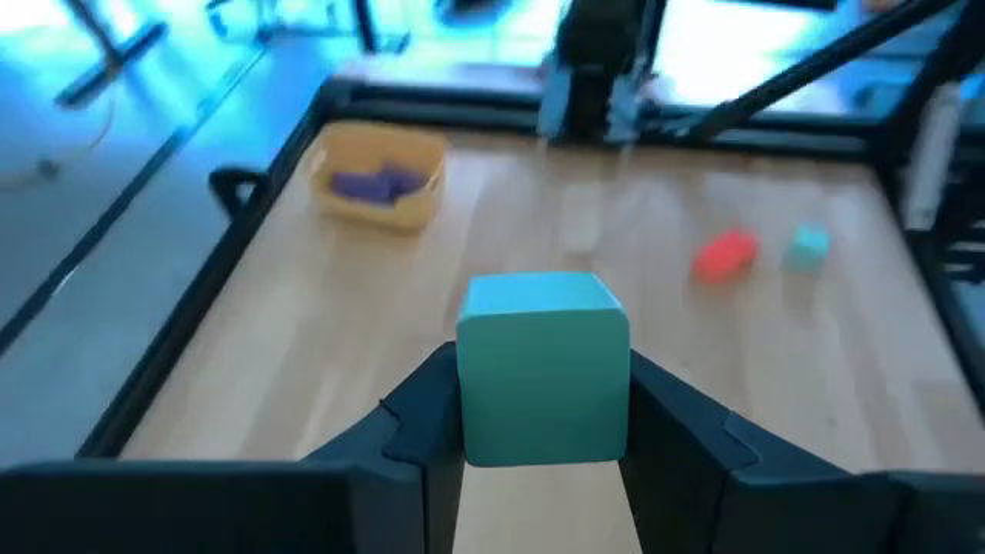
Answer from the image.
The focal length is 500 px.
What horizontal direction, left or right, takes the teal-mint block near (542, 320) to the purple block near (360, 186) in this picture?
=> left
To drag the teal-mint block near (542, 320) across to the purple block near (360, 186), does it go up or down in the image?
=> up
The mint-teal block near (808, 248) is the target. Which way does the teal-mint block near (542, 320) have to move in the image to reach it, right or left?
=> right
